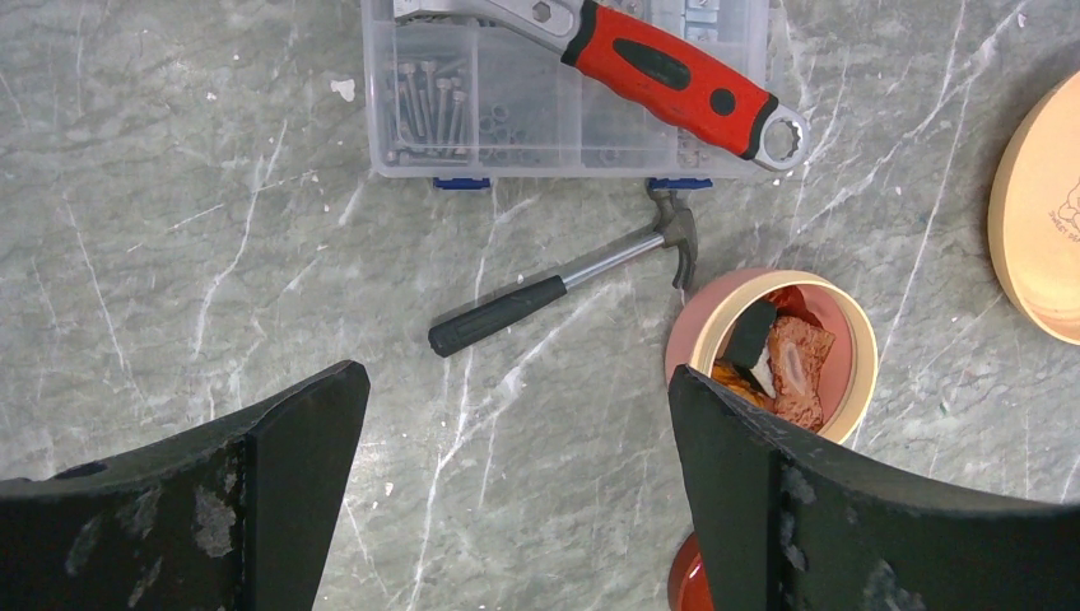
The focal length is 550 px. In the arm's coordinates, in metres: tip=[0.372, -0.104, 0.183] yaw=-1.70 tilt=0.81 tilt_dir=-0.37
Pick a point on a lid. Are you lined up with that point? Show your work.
Lid: pixel (1033, 225)
Going straight down, the gripper lands at: (457, 308)
Gap right in the picture: about 0.404 m
Gap up in the picture: about 0.055 m
Picture right, in the arm's axes = (cos(yaw), sin(yaw)) = (cos(-1.70), sin(-1.70)) = (-0.129, -0.992)
Picture up, in the arm's axes = (-sin(yaw), cos(yaw)) = (0.992, -0.129)
Move = gap right * picture right + gap up * picture up = 0.404 * (-0.129, -0.992) + 0.055 * (0.992, -0.129) = (0.002, -0.408) m
Target = tip + move = (0.372, -0.104) + (0.002, -0.408) = (0.374, -0.512) m
Distance to move = sqrt(0.002^2 + (-0.408)^2) = 0.408 m
Lined up (within 0.02 m)? 0.408 >= 0.02, so no
